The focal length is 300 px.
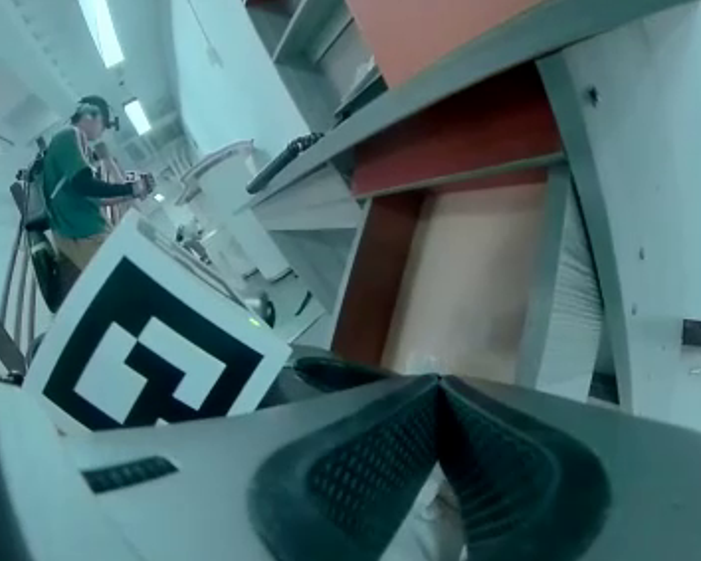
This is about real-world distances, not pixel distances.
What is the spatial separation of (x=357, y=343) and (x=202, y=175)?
5.221ft

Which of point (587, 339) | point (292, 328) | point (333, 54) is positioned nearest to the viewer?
point (587, 339)

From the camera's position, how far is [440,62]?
68mm

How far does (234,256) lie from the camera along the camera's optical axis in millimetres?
2019

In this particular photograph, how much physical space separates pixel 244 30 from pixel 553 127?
1.46 metres

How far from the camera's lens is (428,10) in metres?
0.10

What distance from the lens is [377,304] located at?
0.937 feet

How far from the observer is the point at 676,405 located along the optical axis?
0.42m

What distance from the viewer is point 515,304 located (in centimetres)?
17.9

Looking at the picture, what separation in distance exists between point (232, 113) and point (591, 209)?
2.26 meters

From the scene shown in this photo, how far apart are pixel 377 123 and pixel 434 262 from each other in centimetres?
16.8

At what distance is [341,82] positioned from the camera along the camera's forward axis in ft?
2.55

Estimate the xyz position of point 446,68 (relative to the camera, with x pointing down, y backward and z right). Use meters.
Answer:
(-0.061, -0.068, 0.025)

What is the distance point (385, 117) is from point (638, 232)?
16.4cm

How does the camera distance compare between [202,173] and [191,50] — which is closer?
[202,173]

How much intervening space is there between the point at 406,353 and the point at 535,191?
178 mm

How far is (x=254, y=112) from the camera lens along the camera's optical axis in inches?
59.68

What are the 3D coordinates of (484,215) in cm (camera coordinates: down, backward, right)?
(-5.1, -21.6, 10.5)

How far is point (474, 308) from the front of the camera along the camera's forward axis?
211 millimetres

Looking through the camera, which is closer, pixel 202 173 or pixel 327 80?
pixel 327 80

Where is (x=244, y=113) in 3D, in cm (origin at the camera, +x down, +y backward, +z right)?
(-97.2, -167.6, -69.6)

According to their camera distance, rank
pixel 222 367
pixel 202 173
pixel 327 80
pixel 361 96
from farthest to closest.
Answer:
pixel 202 173
pixel 327 80
pixel 361 96
pixel 222 367

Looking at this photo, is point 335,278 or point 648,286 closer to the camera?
point 648,286
